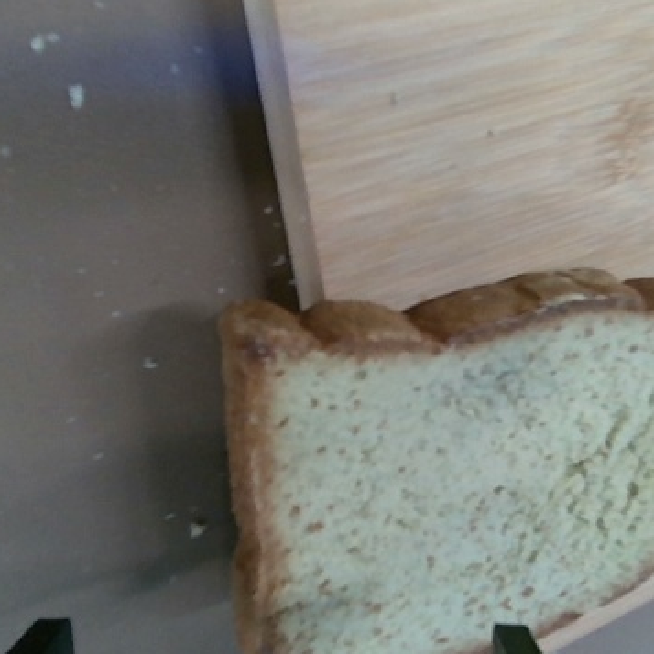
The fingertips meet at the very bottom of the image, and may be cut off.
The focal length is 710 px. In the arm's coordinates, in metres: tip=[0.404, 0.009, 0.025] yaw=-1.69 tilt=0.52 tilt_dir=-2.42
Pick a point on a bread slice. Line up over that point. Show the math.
Bread slice: at (480, 457)
Where the gripper would land: (288, 640)
Error right in the image ≈ 0.051 m
Error up in the image ≈ 0.035 m
Image right, in the arm's axes = (cos(yaw), sin(yaw)) = (cos(-1.69), sin(-1.69)) = (-0.119, -0.993)
Image up, in the arm's axes = (-sin(yaw), cos(yaw)) = (0.993, -0.119)
Move = error right * image right + error up * image up = 0.051 * (-0.119, -0.993) + 0.035 * (0.993, -0.119) = (0.029, -0.055) m
Goal = tip + move = (0.404, 0.009) + (0.029, -0.055) = (0.433, -0.046) m
Distance to move = sqrt(0.029^2 + (-0.055)^2) = 0.062 m
Already lined up (within 0.02 m)? 0.062 >= 0.02, so no
